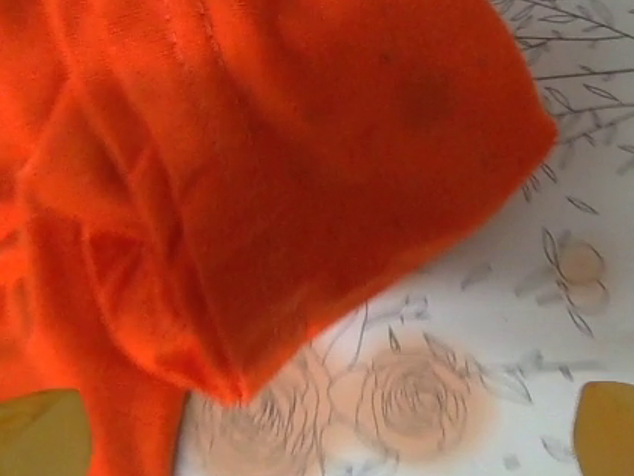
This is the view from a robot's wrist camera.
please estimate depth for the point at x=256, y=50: Roughly 4.1 inches
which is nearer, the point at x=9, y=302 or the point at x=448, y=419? The point at x=448, y=419
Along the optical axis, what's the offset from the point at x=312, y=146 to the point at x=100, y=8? Roughly -0.8 inches
